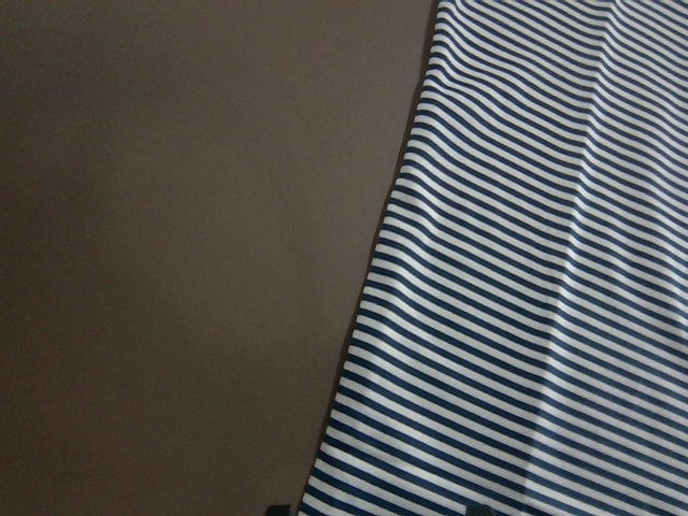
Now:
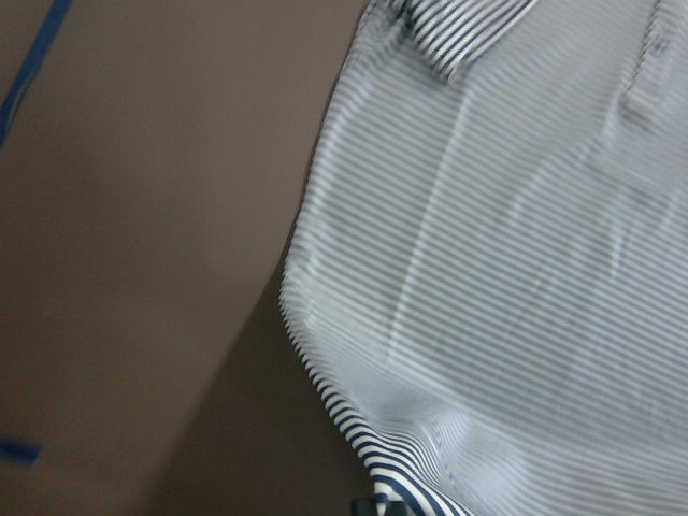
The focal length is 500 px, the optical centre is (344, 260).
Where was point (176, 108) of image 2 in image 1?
[146, 123]
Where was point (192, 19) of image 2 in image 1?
out of view
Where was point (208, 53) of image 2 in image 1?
[195, 43]
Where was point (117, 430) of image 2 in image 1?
out of view
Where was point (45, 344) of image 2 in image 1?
out of view
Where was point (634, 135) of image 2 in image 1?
out of view
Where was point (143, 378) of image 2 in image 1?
out of view
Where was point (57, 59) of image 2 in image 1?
out of view
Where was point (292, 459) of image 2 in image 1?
out of view
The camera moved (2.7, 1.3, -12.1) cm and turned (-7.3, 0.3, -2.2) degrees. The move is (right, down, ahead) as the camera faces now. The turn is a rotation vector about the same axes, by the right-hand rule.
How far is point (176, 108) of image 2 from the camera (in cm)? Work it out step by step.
Match in image 1: (146, 123)
Lens distortion: small
With the camera's turn undone = (146, 123) rotated by (7.3, -0.3, 2.2) degrees = (141, 43)
Parallax in y = 43 - 108 = -65 px
Pixels from centre = 43 - 260 = -217 px
Depth = (focal length * move down - pixels from centre * move ahead) / parallax = (500 * 1.3 - (-217) * (-12.1)) / (-65) = (650 - 2625.7) / (-65) = -1975.7 / (-65) = 30.4 cm
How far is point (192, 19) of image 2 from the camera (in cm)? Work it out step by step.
Match in image 1: out of view, so can't triangulate
Estimated depth ≈ 31.7 cm
